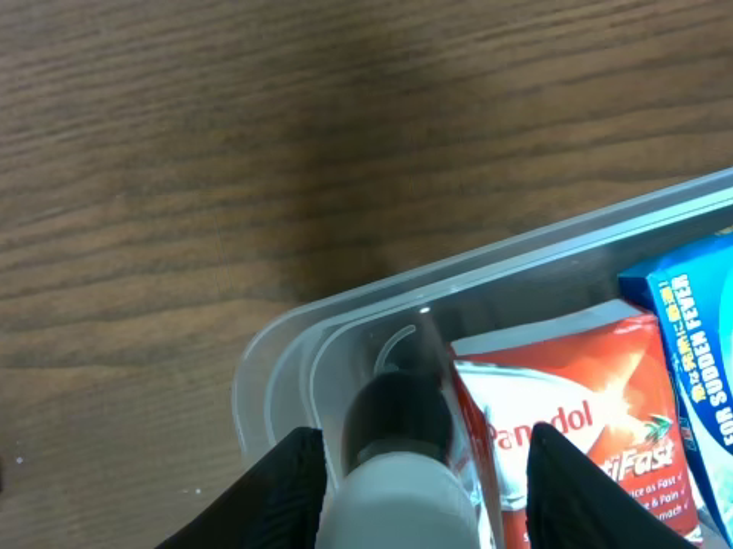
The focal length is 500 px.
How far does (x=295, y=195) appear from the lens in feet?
0.675

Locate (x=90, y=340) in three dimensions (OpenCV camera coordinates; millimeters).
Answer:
(-110, 27, 210)

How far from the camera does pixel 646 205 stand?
0.192m

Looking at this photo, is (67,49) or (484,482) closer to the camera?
(484,482)

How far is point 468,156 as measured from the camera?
7.89 inches

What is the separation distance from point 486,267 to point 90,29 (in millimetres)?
192

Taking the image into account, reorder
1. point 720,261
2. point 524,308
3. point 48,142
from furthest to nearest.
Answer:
1. point 48,142
2. point 524,308
3. point 720,261

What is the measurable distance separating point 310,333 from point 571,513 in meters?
0.146

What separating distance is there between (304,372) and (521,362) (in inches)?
3.47

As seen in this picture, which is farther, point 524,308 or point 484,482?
point 524,308

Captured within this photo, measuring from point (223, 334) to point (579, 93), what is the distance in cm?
17.6

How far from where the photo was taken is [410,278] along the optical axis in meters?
0.199

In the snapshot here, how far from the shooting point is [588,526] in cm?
6.0

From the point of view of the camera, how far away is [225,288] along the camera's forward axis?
0.206m

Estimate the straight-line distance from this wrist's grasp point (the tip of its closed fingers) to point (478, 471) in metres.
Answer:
0.083

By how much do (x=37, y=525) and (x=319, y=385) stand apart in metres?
0.124

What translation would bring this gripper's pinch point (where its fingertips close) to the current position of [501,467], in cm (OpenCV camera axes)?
(3.4, 2.6, 5.5)

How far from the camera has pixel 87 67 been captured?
0.217 m

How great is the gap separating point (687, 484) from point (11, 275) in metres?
0.264

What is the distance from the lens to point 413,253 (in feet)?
0.656

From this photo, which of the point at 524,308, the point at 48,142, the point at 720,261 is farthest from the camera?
the point at 48,142

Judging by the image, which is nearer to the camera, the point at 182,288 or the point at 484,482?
the point at 484,482

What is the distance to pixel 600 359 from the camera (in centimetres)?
15.1

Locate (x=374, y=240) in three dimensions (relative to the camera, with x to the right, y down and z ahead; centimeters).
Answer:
(0.4, -1.4, 20.2)

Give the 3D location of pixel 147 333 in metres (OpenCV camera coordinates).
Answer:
(-0.087, 0.024, 0.208)

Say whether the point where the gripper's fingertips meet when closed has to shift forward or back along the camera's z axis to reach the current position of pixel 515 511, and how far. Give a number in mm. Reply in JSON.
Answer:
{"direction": "forward", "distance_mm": 54}

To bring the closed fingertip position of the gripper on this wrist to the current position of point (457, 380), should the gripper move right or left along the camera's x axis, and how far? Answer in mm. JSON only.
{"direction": "right", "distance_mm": 22}
